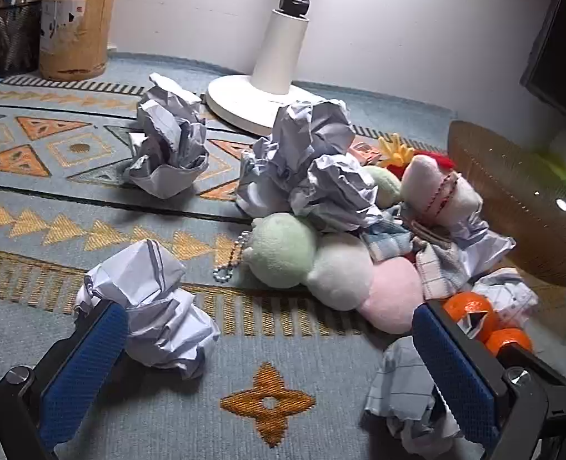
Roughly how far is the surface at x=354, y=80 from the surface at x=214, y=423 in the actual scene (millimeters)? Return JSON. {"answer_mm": 484}
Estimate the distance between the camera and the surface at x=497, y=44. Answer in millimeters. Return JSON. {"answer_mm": 444}
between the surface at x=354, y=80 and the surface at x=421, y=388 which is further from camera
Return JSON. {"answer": "surface at x=354, y=80"}
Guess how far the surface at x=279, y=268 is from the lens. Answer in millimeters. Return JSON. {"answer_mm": 182}
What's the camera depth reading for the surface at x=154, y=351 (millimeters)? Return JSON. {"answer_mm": 127}
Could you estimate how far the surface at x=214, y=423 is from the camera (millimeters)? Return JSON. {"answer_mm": 132}
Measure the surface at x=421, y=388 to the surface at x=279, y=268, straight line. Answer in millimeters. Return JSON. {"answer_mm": 95}
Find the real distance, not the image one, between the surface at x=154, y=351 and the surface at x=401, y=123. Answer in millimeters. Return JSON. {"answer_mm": 493}
